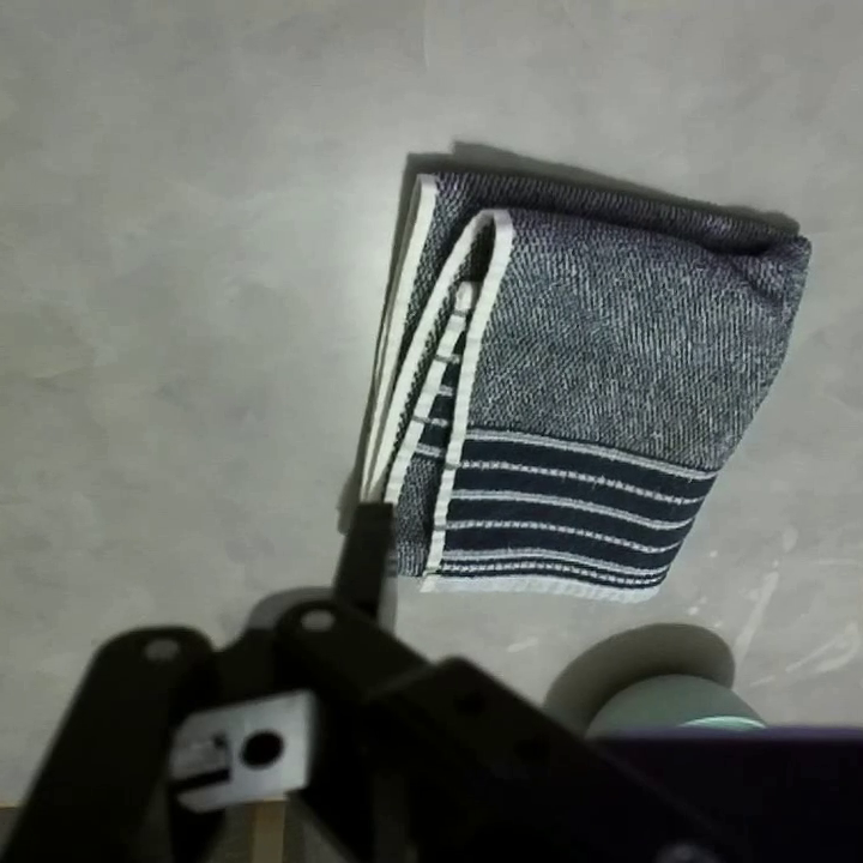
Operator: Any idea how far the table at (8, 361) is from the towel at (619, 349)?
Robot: About 0.312 m apart.
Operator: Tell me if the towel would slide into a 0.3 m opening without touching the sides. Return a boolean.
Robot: True
